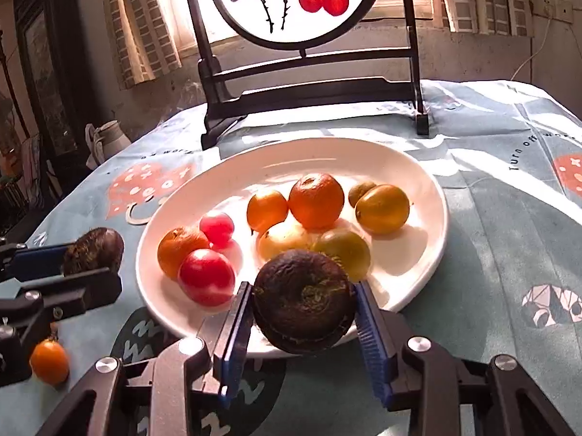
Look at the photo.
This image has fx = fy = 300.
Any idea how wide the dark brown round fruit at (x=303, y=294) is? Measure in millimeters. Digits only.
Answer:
39
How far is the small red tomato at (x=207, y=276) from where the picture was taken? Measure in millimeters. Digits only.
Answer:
181
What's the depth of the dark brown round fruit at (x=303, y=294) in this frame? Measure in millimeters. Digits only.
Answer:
108
